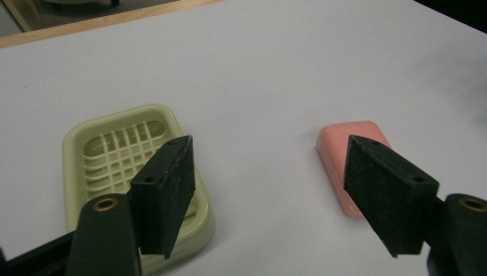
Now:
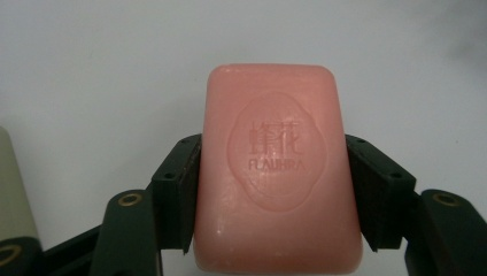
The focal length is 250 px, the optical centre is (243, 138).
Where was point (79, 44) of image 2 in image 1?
[215, 84]
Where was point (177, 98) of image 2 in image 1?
[284, 126]
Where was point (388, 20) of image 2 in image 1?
[424, 94]
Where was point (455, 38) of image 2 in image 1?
[474, 112]
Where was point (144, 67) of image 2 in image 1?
[260, 104]
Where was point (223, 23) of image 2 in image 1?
[310, 83]
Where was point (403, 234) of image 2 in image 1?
on the gripper
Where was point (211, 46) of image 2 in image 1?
[304, 96]
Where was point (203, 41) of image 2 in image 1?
[298, 93]
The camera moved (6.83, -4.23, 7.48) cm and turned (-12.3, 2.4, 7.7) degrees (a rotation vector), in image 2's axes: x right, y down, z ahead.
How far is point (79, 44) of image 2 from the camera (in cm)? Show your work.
Match in image 1: (215, 84)
Lens distortion: small
Corrected for the turn = (215, 84) rotated by (12.3, -2.4, -7.7) degrees = (191, 29)
Shift in x = 191 − 79 = 112 px
Pixels from centre = 191 − 243 = -52 px
Depth = (focal length × move right − pixels from centre × move ahead) ÷ shift = (250 × 6.83 − (-52) × 7.48) ÷ 112 = (1707.5 − (-388.96)) ÷ 112 = 2096.46 ÷ 112 = 18.7 cm
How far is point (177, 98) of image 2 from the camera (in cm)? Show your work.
Match in image 1: (284, 126)
Lens distortion: small
Corrected for the turn = (284, 126) rotated by (12.3, -2.4, -7.7) degrees = (269, 66)
Shift in x = 269 − 177 = 92 px
Pixels from centre = 269 − 243 = 26 px
Depth = (focal length × move right − pixels from centre × move ahead) ÷ shift = (250 × 6.83 − 26 × 7.48) ÷ 92 = (1707.5 − 194.48) ÷ 92 = 1513.02 ÷ 92 = 16.4 cm
